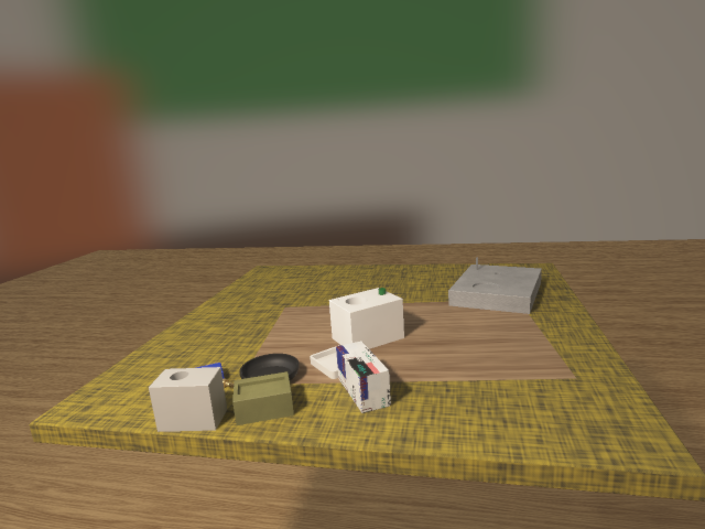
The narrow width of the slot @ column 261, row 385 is 2.6 centimetres.
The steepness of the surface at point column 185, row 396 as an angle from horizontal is 90 deg.
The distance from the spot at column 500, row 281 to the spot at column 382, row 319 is 30.2 centimetres.
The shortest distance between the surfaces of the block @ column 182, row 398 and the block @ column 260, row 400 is 1.2 centimetres.
